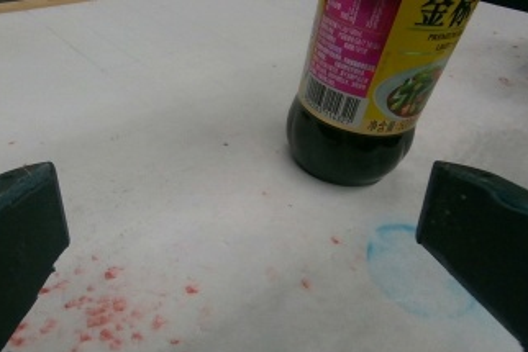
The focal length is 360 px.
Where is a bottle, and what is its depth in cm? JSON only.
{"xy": [382, 43], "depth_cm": 14.0}
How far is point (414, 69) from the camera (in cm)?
14.5
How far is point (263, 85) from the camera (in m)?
0.263
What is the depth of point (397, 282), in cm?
14.7
